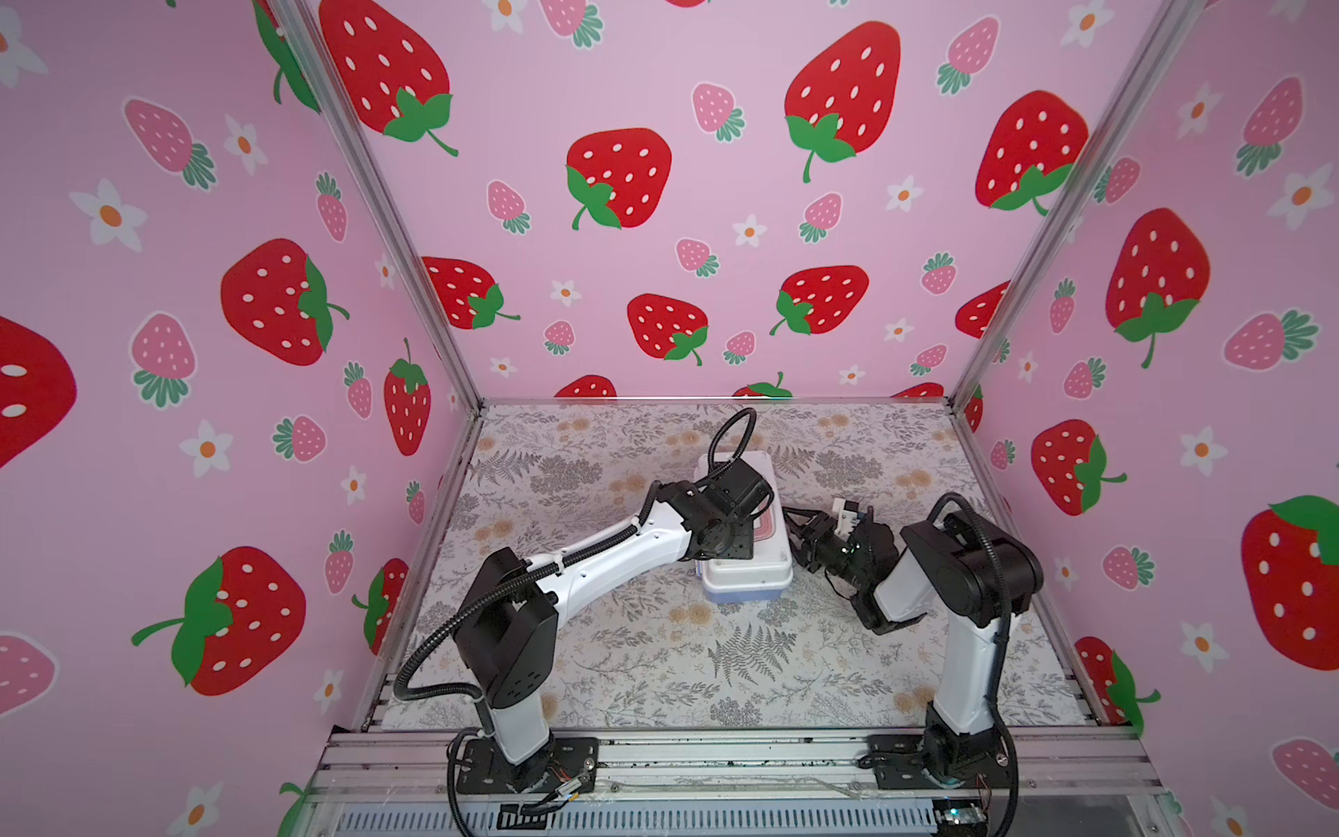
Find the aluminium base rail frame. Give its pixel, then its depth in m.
(810, 758), 0.772 m
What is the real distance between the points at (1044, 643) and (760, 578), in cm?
50.4
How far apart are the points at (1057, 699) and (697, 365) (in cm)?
91.5
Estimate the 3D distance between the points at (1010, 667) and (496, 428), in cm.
112.6
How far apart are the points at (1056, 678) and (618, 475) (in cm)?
86.9
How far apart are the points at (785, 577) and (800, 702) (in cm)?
19.5
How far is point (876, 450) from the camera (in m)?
1.15
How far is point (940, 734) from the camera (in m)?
0.67
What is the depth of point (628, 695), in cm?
82.3
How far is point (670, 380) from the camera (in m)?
1.23
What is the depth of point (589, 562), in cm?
50.1
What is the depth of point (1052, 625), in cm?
94.1
